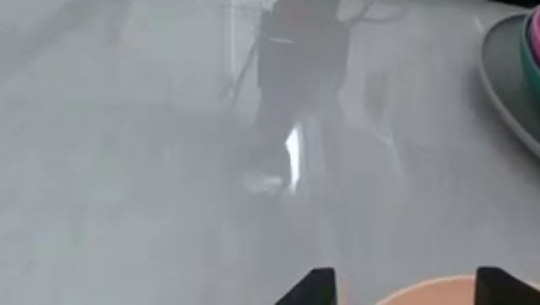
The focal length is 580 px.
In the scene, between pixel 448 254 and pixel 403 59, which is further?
pixel 403 59

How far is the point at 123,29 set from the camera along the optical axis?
1.303ft

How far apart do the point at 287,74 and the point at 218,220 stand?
0.137 m

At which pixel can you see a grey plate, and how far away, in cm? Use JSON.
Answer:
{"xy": [519, 88], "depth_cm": 38.7}

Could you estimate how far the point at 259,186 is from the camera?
0.305m

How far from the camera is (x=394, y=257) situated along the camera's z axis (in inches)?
11.02

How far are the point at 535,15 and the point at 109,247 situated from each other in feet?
1.077

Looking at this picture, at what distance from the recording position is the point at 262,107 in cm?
35.5

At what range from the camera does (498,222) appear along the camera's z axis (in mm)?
308

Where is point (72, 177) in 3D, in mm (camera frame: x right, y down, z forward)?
(-94, 13, 294)

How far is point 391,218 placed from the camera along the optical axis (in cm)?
30.0

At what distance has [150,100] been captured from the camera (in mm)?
346

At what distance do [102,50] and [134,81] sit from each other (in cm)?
3.5

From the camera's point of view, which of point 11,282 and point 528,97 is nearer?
point 11,282

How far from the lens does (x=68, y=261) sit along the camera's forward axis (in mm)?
257

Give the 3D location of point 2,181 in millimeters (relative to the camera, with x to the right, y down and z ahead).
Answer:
(-123, 14, 286)

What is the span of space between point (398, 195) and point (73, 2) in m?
0.252
